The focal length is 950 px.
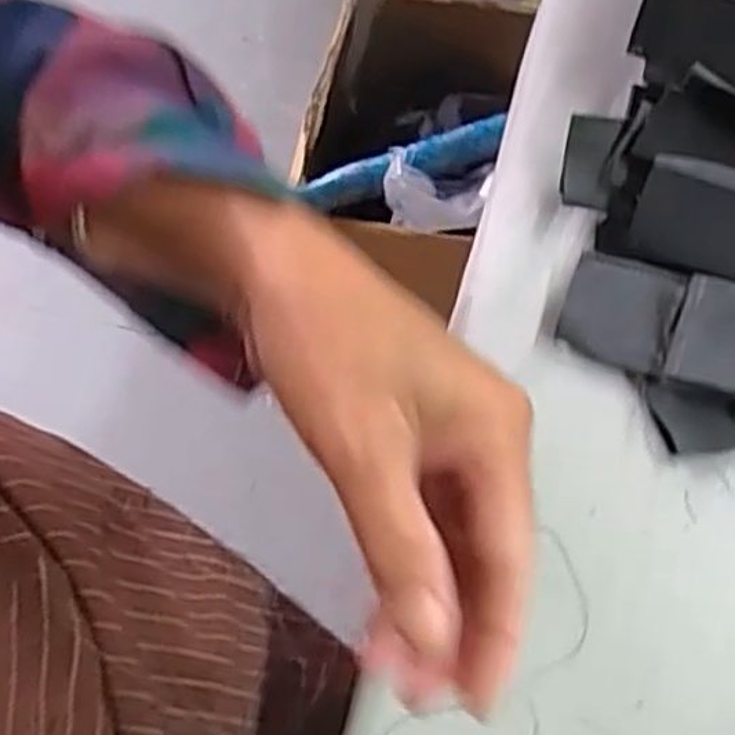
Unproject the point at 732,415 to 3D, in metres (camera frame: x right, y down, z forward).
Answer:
(0.153, 0.020, 0.385)

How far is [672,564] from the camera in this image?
0.365m

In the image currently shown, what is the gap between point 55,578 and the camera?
37.5 centimetres

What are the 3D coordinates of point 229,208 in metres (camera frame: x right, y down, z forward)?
(-0.039, -0.046, 0.282)

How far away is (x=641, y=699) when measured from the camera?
0.340 m

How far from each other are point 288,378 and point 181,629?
0.623ft

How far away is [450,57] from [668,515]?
3.227 feet

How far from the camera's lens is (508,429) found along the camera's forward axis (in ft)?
0.850

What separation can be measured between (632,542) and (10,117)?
268mm

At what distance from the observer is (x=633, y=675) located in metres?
0.346

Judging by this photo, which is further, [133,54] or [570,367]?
[570,367]

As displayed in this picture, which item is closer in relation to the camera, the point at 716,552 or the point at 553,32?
the point at 716,552

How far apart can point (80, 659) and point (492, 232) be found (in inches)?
9.87

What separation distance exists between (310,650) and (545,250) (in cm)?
21.5

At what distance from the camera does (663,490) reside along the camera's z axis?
0.377 meters

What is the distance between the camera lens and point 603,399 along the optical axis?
398mm

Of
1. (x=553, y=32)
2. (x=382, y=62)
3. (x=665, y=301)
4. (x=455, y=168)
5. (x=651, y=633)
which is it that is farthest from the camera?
(x=382, y=62)

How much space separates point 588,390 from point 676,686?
123mm

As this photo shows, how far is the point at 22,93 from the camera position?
30.7cm

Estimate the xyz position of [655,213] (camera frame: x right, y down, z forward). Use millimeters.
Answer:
(128, -68, 408)

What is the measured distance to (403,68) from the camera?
1261 mm

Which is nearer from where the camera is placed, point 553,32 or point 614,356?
point 614,356

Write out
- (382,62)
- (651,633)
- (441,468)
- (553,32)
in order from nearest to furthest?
(441,468) → (651,633) → (553,32) → (382,62)
